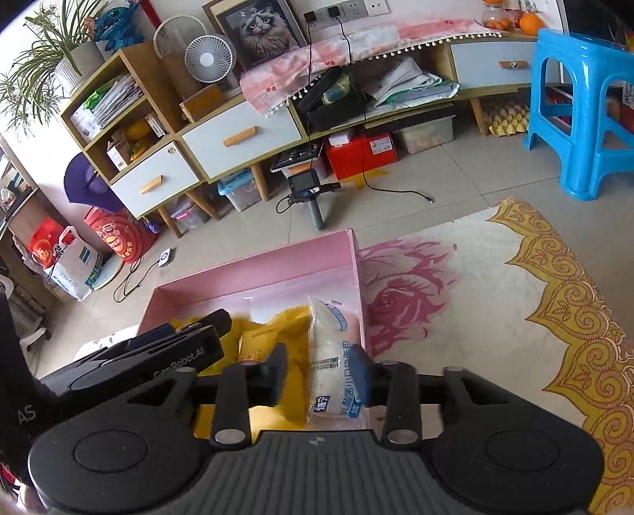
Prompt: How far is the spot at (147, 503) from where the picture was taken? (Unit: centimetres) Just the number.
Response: 3.2

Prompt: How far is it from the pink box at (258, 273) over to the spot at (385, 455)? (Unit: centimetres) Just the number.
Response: 27.1

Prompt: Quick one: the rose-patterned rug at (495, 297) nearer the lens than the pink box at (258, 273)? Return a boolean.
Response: True

